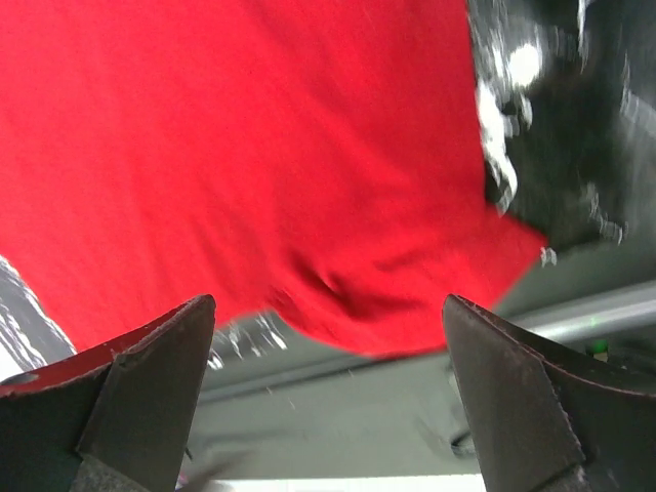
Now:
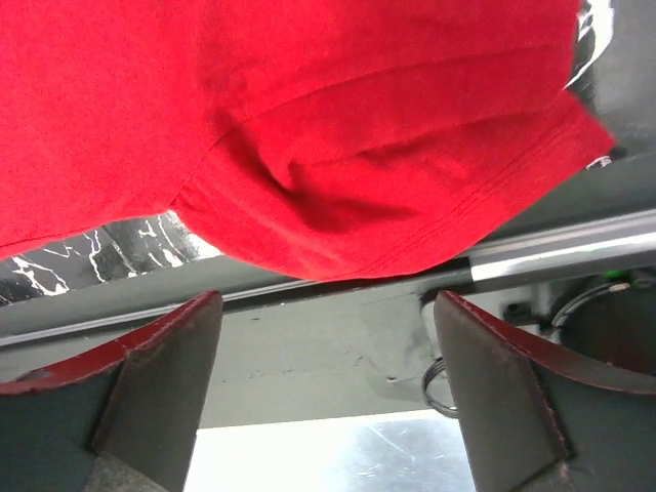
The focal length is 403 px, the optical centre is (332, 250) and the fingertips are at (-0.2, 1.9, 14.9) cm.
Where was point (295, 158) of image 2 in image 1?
[335, 270]
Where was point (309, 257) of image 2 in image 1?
[359, 339]
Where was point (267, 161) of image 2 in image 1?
[319, 274]
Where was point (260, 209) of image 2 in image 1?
[323, 307]
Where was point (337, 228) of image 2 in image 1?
[373, 318]
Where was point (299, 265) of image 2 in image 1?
[355, 345]
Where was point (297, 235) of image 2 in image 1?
[349, 324]
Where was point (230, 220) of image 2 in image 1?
[307, 314]
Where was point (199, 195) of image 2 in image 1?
[286, 296]
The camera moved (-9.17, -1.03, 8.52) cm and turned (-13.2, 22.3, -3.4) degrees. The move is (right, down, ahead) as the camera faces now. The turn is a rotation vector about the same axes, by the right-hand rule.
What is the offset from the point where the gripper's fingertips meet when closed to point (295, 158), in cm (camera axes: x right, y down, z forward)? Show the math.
Match in image 1: (335, 270)
Lens distortion: small
With the camera's turn undone = (335, 270) rotated by (13.2, -22.3, 3.4) degrees = (170, 168)
Shift in x = 170 - 295 = -125 px
Pixels from centre = 170 - 332 = -162 px
Depth = (focal length · move right - pixels from centre · move ahead) / shift = (403 · (-9.17) - (-162) · 8.52) / (-125) = (-3695.51 - (-1380.24)) / (-125) = -2315.27 / (-125) = 18.5 cm
Right of the camera = (x - centre x) · depth / focal length = (295 - 332) · 18.5 / 403 = -1.7 cm
Down from the camera = (y - centre y) · depth / focal length = (158 - 250) · 18.5 / 403 = -4.2 cm
From the fingertips = (right, down, depth) - fingertips = (-1.7, -4.2, 18.5) - (-0.2, 1.9, 14.9) = (-1.5, -6.1, 3.6) cm
Between the fingers? no
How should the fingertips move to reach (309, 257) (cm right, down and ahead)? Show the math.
Match in image 1: (359, 339)
Lens distortion: small
With the camera's turn undone = (359, 339) rotated by (13.2, -22.3, 3.4) degrees = (195, 242)
Shift in x = 195 - 309 = -114 px
Pixels from centre = 195 - 332 = -137 px
Depth = (focal length · move right - pixels from centre · move ahead) / shift = (403 · (-9.17) - (-137) · 8.52) / (-114) = (-3695.51 - (-1167.24)) / (-114) = -2528.27 / (-114) = 22.2 cm
Right of the camera = (x - centre x) · depth / focal length = (309 - 332) · 22.2 / 403 = -1.3 cm
Down from the camera = (y - centre y) · depth / focal length = (257 - 250) · 22.2 / 403 = 0.4 cm
From the fingertips = (right, down, depth) - fingertips = (-1.3, 0.4, 22.2) - (-0.2, 1.9, 14.9) = (-1.1, -1.5, 7.3) cm
Between the fingers? no
